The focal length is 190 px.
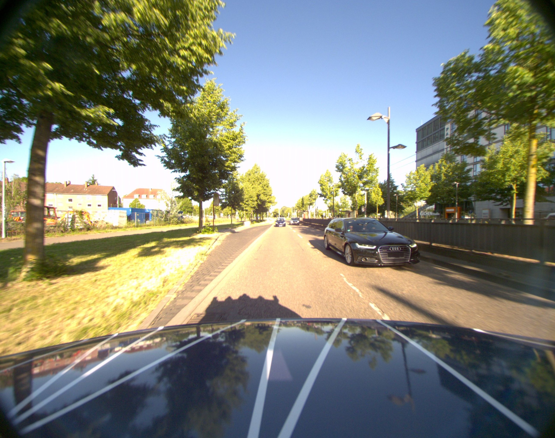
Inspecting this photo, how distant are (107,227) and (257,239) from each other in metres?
15.9

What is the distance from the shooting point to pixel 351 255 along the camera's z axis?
6.23m

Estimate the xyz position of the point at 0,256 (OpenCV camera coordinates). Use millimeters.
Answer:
(-10372, 1317, 7271)

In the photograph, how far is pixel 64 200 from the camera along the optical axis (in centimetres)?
6540

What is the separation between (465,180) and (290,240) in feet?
114

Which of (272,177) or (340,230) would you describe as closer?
(340,230)

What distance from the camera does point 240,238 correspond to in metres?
14.3

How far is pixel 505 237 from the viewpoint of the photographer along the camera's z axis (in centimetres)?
452

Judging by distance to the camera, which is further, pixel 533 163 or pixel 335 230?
pixel 335 230

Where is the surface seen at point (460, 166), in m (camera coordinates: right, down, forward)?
(29.22, -8.86, 31.31)

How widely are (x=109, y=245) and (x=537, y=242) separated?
1539cm

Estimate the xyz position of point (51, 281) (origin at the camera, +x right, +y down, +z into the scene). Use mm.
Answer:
(-5678, 1503, 4879)

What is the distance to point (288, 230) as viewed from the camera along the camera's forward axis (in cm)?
2174

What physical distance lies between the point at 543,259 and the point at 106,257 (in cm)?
1250

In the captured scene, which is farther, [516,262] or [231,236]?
[231,236]

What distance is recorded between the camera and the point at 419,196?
24.5 meters

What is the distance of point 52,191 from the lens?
212 feet

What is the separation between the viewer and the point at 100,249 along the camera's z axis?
9.03 m

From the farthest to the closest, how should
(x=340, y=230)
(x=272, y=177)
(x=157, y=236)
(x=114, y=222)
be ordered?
1. (x=272, y=177)
2. (x=114, y=222)
3. (x=157, y=236)
4. (x=340, y=230)

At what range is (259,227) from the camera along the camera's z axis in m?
30.6

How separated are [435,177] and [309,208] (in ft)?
72.8

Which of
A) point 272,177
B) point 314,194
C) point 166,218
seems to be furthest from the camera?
point 272,177

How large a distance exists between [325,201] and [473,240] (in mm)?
19492
